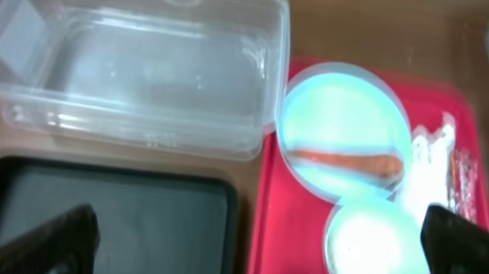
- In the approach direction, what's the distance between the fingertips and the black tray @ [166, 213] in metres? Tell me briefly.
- Approx. 0.218 metres.
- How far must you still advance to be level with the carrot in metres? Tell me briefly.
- That'd be 0.263 metres.
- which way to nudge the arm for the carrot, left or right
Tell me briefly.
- Should be right.
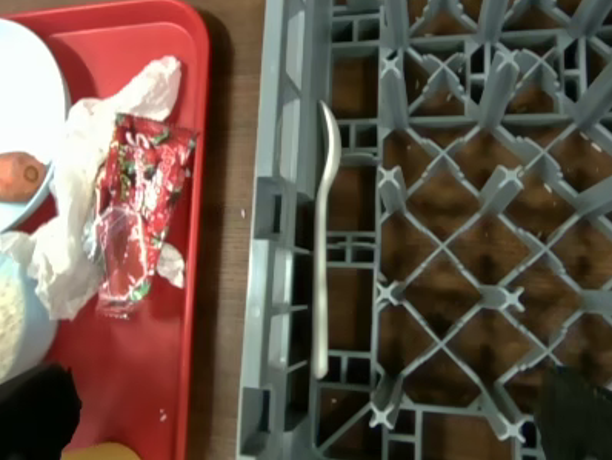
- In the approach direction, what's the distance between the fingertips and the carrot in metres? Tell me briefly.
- Approx. 0.249 metres.
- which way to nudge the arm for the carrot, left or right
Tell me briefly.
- Should be left.
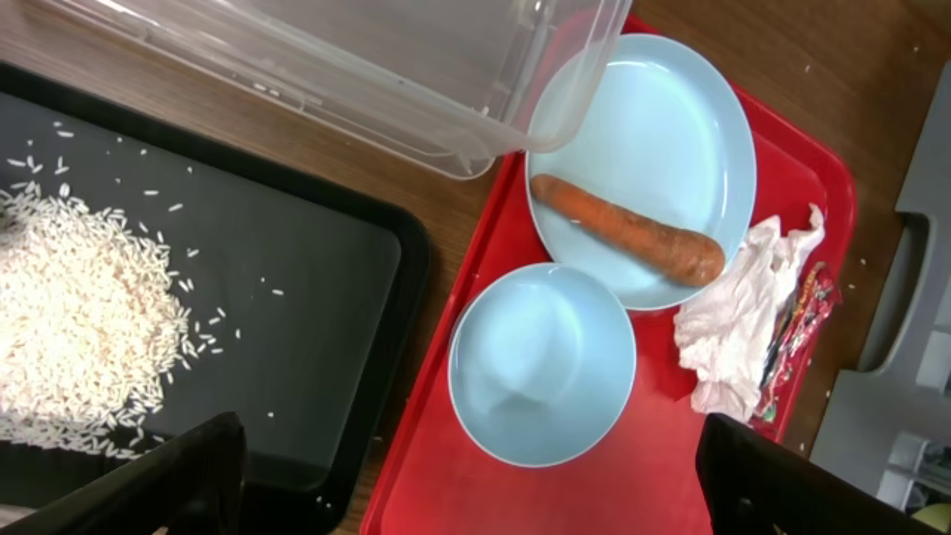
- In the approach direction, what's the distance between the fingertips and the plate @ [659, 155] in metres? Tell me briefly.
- Approx. 0.276 metres.
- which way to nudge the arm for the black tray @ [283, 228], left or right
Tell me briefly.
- Should be left.
